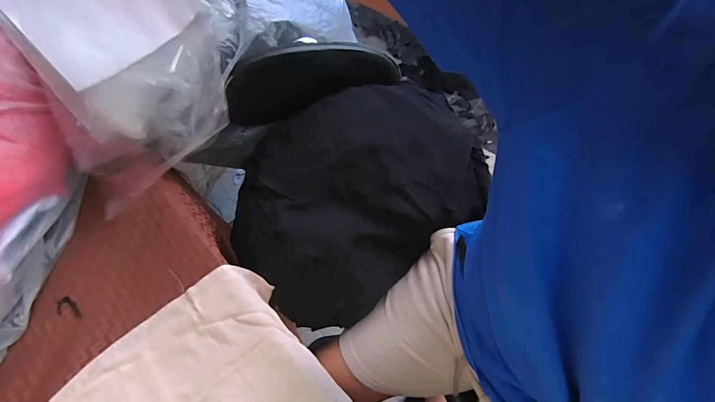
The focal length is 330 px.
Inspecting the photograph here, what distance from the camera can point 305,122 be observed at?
56.6 cm

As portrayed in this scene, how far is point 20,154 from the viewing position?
1.314 feet

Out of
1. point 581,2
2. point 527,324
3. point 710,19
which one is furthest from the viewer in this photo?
point 527,324

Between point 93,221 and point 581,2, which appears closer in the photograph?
point 581,2

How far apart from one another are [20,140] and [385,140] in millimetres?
475

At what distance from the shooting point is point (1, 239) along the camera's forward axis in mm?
378

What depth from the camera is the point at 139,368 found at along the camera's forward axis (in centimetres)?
44.1

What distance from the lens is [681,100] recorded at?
0.147 m

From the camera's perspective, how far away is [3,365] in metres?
0.429

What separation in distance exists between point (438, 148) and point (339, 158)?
0.164 meters

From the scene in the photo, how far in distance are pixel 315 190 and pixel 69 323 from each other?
381 mm

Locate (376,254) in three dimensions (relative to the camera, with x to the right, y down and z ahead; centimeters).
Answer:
(3.1, 8.6, 53.3)

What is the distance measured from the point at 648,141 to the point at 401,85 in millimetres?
476

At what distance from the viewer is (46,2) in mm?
463

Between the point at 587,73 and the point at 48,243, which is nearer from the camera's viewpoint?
the point at 587,73

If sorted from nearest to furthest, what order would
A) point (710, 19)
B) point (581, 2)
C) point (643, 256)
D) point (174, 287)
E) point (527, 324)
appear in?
point (710, 19) → point (581, 2) → point (643, 256) → point (527, 324) → point (174, 287)

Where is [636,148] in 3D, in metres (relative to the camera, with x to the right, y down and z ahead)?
(0.140, -0.027, 0.166)

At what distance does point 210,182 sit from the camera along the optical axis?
3.914 ft

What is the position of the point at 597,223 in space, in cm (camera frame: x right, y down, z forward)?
(14.4, 1.4, 19.8)

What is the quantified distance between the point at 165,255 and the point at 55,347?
17.0 cm

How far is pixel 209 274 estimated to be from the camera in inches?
19.00

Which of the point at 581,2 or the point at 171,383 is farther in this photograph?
the point at 171,383

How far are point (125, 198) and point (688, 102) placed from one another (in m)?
0.601
